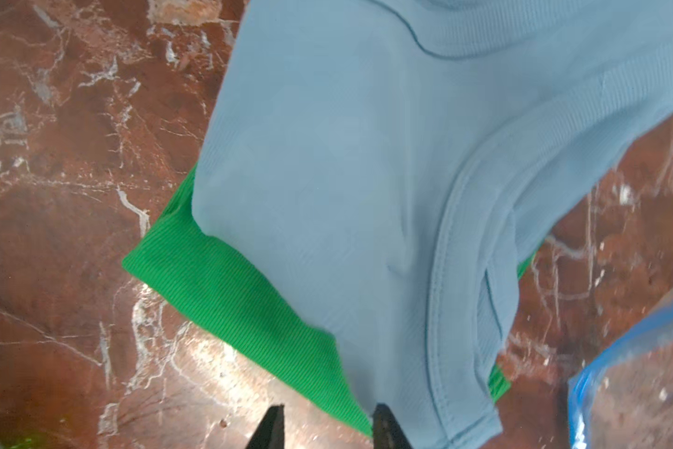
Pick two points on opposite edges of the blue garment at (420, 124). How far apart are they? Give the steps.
Physical size ≈ 17.7 cm
Opposite edges: (244, 18), (565, 212)
Size in the image = √((565 - 244)² + (212 - 18)²) = 375 px
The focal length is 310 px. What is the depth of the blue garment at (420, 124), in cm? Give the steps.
Distance = focal length · physical size / size in the image = 310 · 17.7 / 375 = 14.6 cm
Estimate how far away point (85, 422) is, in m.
0.163
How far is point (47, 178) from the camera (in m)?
0.156
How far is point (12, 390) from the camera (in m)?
0.159
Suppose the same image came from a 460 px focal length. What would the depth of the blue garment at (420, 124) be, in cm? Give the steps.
Distance = focal length · physical size / size in the image = 460 · 17.7 / 375 = 21.7 cm
